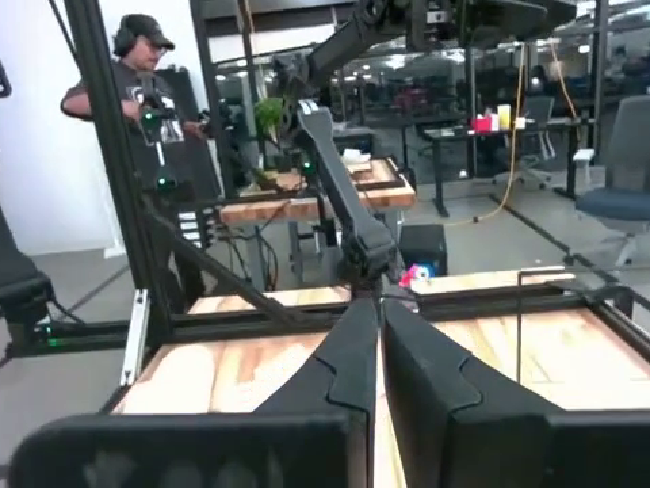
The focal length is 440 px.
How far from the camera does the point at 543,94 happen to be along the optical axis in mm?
4291

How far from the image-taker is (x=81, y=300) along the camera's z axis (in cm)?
326.6

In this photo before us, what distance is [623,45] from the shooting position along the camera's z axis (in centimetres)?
393.3

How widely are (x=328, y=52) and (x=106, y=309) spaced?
291.5 cm

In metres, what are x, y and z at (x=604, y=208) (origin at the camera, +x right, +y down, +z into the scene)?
(1.660, -0.213, 2.523)

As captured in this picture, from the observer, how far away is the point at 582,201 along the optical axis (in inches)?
103.41

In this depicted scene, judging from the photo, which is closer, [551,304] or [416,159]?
[551,304]

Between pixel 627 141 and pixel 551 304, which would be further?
pixel 627 141

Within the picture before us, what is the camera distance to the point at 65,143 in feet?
12.746

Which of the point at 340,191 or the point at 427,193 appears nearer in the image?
the point at 340,191

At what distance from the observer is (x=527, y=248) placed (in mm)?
3206

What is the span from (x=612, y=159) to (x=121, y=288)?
11.717 feet

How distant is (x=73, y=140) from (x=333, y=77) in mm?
3874

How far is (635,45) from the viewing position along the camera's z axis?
3895 mm

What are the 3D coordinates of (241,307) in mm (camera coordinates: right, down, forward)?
(-161, 122, 873)

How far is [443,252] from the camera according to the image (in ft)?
6.883

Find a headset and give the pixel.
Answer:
(125, 41)

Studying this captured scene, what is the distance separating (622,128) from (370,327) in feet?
10.864
